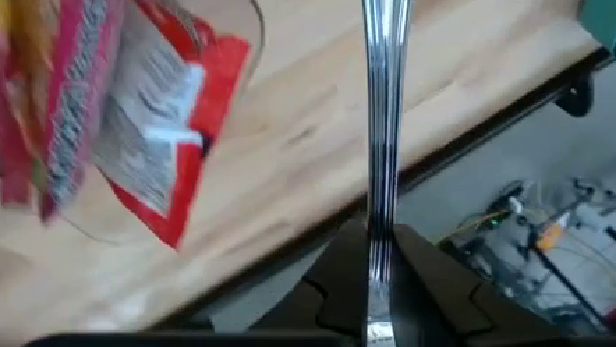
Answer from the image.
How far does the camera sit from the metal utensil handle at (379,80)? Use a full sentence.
The camera is separated from the metal utensil handle at (379,80) by 0.091m.
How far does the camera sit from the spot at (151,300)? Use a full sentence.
The camera is separated from the spot at (151,300) by 0.511m.
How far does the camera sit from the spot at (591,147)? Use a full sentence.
The camera is separated from the spot at (591,147) by 3.054m.
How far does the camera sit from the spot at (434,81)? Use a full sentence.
The camera is separated from the spot at (434,81) by 0.460m.
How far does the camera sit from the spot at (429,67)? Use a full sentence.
The camera is separated from the spot at (429,67) by 0.445m.
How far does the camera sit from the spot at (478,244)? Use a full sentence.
The camera is separated from the spot at (478,244) by 3.201m.
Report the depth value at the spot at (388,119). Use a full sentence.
The camera sees the spot at (388,119) at a depth of 0.093m.
